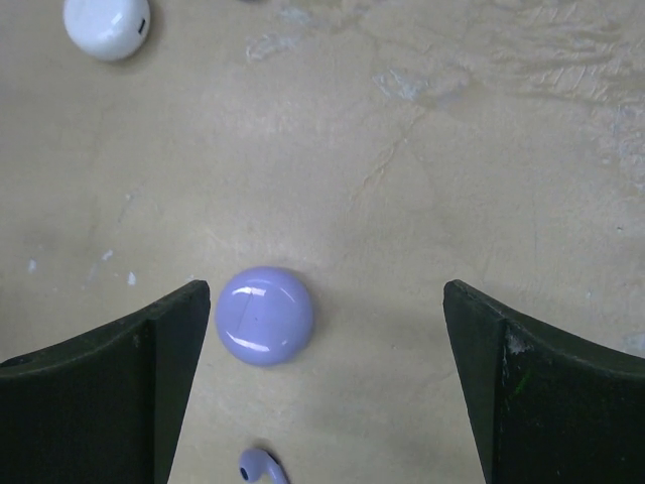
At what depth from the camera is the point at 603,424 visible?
64 mm

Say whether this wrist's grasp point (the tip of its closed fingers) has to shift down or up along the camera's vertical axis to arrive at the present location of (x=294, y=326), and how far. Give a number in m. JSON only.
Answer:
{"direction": "down", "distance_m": 0.021}

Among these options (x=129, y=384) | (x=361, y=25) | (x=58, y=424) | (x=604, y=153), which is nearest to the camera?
(x=58, y=424)

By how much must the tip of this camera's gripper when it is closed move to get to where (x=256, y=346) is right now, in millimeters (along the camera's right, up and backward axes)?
(-34, -31, -39)

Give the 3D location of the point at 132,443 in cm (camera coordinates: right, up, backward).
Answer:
(-4.6, -4.6, -9.2)

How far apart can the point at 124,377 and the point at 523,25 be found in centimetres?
22.3

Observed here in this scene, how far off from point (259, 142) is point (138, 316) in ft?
0.442

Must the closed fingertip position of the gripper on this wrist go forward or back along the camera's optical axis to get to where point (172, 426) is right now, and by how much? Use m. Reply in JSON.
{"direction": "back", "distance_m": 0.034}

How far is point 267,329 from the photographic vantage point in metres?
0.188

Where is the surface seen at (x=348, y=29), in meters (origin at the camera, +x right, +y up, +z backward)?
(0.010, 0.116, -0.209)

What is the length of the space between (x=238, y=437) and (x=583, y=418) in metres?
0.184

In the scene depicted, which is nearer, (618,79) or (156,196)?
(618,79)

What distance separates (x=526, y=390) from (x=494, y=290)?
10.7 centimetres

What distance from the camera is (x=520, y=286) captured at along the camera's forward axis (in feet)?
0.610

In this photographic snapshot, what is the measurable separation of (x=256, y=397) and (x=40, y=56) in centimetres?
25.1

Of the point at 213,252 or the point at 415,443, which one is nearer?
the point at 415,443

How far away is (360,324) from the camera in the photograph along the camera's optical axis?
0.657ft

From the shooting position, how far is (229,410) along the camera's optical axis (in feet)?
0.696

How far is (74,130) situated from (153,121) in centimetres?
5.6

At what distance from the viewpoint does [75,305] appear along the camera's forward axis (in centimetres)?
23.5

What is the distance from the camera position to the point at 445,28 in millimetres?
199

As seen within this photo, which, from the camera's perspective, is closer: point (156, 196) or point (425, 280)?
point (425, 280)

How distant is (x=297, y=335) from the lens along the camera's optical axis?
0.188 meters

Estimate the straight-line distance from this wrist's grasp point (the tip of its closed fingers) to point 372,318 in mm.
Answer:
58

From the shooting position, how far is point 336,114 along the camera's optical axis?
208mm

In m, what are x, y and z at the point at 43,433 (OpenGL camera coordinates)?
(-0.047, -0.031, -0.064)

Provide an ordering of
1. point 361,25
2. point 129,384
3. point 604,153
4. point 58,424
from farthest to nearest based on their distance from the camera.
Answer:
point 361,25
point 604,153
point 129,384
point 58,424
